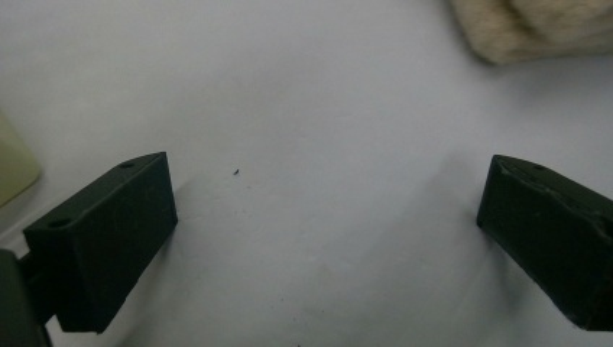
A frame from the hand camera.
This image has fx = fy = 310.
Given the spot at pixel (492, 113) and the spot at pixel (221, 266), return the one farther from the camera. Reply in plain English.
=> Of the spot at pixel (492, 113) and the spot at pixel (221, 266), the one with the larger depth is the spot at pixel (492, 113).
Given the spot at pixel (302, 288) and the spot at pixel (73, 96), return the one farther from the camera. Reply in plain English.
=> Of the spot at pixel (302, 288) and the spot at pixel (73, 96), the one with the larger depth is the spot at pixel (73, 96).
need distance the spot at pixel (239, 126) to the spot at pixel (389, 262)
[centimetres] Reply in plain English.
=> The direct distance between the spot at pixel (239, 126) and the spot at pixel (389, 262) works out to 6.6 cm.
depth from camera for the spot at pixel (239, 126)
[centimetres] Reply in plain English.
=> The distance from the camera to the spot at pixel (239, 126) is 10.9 cm.
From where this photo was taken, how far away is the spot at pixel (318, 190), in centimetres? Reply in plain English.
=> Measured from the camera, the spot at pixel (318, 190) is 10.0 cm away.
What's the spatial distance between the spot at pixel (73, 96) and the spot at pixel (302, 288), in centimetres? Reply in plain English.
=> As the crow flies, the spot at pixel (73, 96) to the spot at pixel (302, 288) is 10.6 cm.
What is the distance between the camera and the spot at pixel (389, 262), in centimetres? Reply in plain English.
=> The camera sees the spot at pixel (389, 262) at a depth of 9.1 cm.
